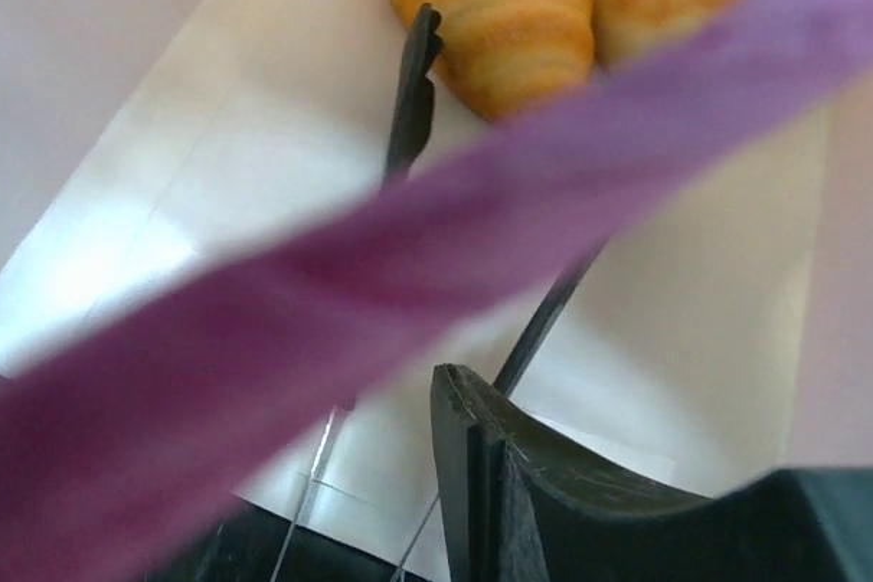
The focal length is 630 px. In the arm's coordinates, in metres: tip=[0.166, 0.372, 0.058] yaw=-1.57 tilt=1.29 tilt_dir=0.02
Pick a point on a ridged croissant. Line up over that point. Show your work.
Ridged croissant: at (535, 25)
Spot straight below the gripper: (347, 435)
Gap right in the picture ≈ 0.067 m
Gap up in the picture ≈ 0.137 m
Picture right, in the arm's axes = (cos(yaw), sin(yaw)) = (cos(-1.57), sin(-1.57)) = (0.001, -1.000)
Picture up, in the arm's axes = (-sin(yaw), cos(yaw)) = (1.000, 0.001)
Move = gap right × picture right + gap up × picture up = 0.067 × (0.001, -1.000) + 0.137 × (1.000, 0.001) = (0.137, -0.067) m
Target = tip + move = (0.166, 0.372) + (0.137, -0.067) = (0.303, 0.305) m
Distance to move = √(0.137² + (-0.067)²) = 0.153 m
Lined up to begin with (within 0.02 m)? 0.153 ≥ 0.02, so no
